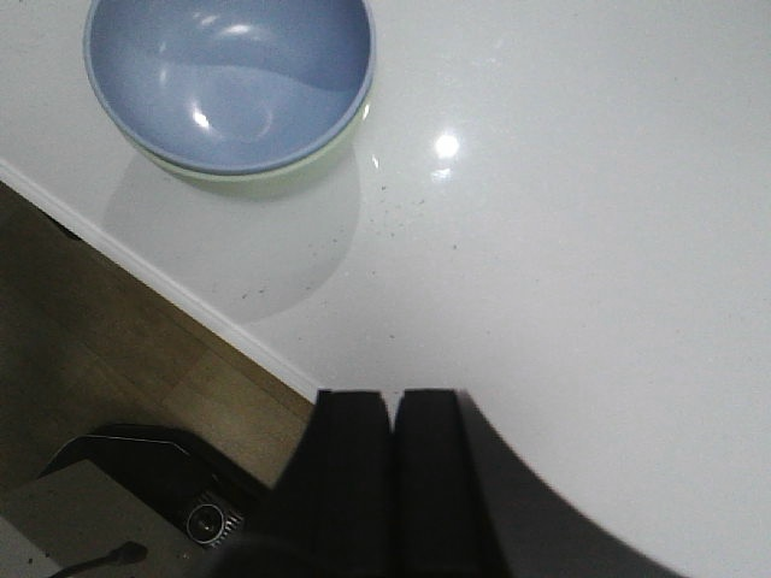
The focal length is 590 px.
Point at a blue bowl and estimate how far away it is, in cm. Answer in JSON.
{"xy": [234, 87], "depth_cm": 33.7}
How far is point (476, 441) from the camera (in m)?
0.093
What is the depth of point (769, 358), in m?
0.307
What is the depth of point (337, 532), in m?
0.074
